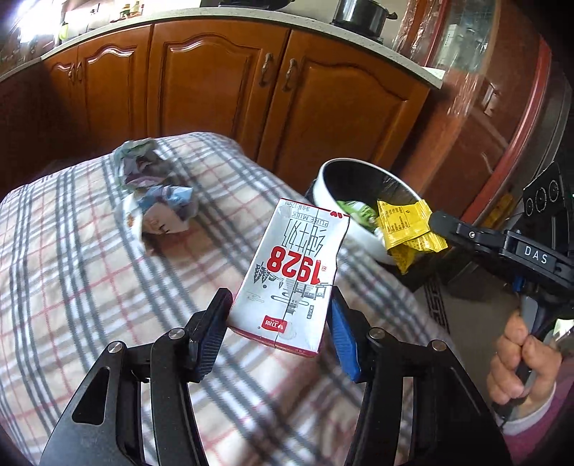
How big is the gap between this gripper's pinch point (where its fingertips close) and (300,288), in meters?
0.030

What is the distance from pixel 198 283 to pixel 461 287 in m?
1.335

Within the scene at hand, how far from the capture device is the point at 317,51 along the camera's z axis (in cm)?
44.8

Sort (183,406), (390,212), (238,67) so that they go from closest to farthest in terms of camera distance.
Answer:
(183,406), (390,212), (238,67)

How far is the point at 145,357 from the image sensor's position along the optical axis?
2.49 inches

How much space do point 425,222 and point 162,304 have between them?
0.705ft

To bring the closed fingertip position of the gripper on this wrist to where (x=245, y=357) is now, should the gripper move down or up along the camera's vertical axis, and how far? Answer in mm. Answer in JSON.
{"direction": "down", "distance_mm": 51}

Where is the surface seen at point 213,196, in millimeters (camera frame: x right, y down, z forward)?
(-71, -44, 241)

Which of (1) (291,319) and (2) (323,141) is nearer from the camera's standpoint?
(1) (291,319)

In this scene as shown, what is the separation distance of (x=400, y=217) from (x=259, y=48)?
1.999 feet

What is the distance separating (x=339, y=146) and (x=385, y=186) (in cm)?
34.7

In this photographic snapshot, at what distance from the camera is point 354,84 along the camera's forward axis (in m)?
0.501

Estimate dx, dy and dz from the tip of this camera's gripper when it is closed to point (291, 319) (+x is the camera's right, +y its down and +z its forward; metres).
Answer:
(0.007, 0.004, -0.034)

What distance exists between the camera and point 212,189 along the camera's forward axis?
24.6cm

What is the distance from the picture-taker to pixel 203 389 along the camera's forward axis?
0.378 ft

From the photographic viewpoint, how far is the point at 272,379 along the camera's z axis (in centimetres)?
12.3

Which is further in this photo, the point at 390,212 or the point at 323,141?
the point at 323,141

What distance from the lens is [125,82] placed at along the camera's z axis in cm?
52.2

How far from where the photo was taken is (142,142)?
0.189 meters

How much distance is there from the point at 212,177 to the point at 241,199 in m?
0.052

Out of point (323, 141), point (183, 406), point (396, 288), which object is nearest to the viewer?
point (183, 406)

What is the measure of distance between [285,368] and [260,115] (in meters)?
0.672

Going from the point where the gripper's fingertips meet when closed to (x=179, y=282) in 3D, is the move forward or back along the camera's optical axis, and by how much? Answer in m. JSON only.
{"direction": "forward", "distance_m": 0.035}

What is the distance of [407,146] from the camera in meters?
0.687

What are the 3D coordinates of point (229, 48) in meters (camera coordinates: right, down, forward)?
(-0.137, -0.544, 0.462)

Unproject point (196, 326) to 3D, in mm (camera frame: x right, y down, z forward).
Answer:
(-32, 37, 80)

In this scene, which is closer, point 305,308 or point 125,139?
point 305,308
